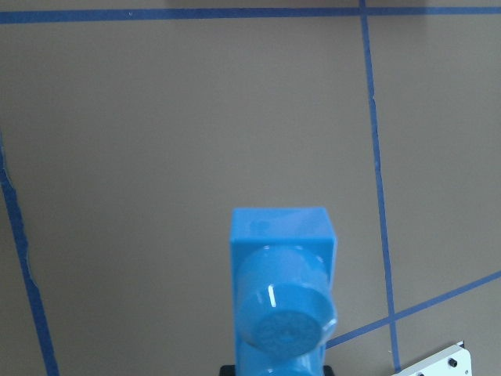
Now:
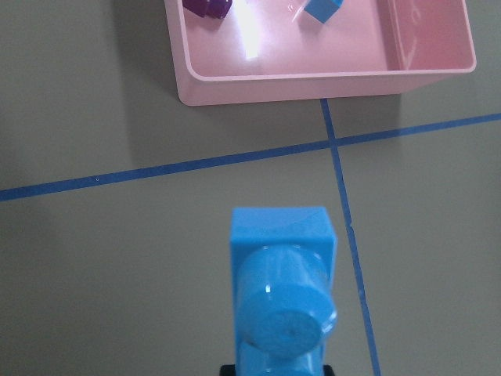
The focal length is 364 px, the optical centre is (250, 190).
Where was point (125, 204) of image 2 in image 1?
[157, 44]
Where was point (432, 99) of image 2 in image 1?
out of view
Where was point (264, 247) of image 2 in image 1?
moved
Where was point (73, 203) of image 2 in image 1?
[106, 35]
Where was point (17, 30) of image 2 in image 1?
out of view
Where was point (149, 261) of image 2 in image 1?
[181, 106]
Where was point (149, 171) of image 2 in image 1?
[182, 12]
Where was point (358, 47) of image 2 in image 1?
out of view
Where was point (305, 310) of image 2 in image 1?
moved
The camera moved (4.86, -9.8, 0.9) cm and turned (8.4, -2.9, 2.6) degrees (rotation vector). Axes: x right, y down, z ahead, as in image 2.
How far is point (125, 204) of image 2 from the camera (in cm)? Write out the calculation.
Match in image 1: (157, 44)
Lens distortion: small
Corrected for the turn = (157, 44) rotated by (-8.4, 2.9, -2.6) degrees = (175, 108)
Disparity in y = 108 - 204 = -96 px
Pixels from centre = 108 - 190 = -82 px
Depth = (focal length * move down - pixels from centre * move ahead) / disparity = (364 * (-9.8) - (-82) * 0.9) / (-96) = (-3567.2 - (-73.8)) / (-96) = -3493.4 / (-96) = 36.4 cm
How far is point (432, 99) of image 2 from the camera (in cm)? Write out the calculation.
Match in image 1: out of view, so can't triangulate
Estimated depth ≈ 50.8 cm
